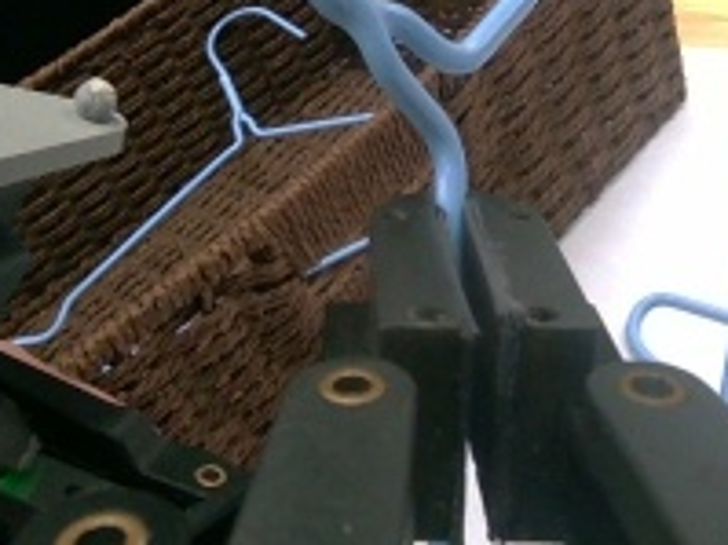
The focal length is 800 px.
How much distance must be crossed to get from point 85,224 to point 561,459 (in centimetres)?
44.4

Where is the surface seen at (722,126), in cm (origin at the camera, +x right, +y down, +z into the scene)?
(16.5, -6.8, 36.0)

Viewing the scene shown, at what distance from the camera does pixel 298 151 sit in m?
0.497

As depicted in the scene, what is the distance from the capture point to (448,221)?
11.1 centimetres

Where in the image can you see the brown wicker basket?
[517, 42]

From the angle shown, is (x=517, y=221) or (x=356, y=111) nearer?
(x=517, y=221)

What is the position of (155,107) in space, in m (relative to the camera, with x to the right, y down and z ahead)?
(-0.128, -0.102, 0.485)

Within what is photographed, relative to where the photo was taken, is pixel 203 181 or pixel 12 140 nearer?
pixel 12 140

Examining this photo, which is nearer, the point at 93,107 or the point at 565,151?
the point at 93,107

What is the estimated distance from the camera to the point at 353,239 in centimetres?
27.4

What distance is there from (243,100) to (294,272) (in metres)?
0.289

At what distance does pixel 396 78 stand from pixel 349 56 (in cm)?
46.7

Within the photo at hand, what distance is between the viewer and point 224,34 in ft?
1.636

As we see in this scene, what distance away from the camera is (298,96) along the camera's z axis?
0.546m

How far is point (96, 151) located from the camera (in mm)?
112

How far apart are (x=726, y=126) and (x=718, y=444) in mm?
337

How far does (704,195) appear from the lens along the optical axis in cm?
33.5

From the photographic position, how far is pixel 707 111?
0.372m
